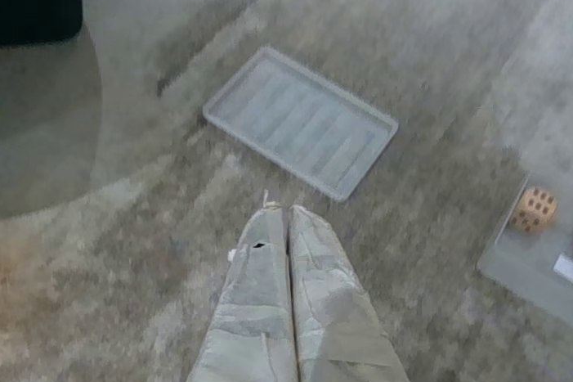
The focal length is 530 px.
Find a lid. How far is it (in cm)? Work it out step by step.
Location: (301, 123)
Edges: (232, 77), (372, 164)
Span in pixels = √((372 − 232)² + (164 − 77)²) = 165 px
Physical span ≈ 27.8 cm
Depth = focal length × physical span ÷ span in pixels = 530 × 27.8 ÷ 165 = 89.3 cm
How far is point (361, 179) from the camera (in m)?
0.828
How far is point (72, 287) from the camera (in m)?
0.731
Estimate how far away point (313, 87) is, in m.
0.896
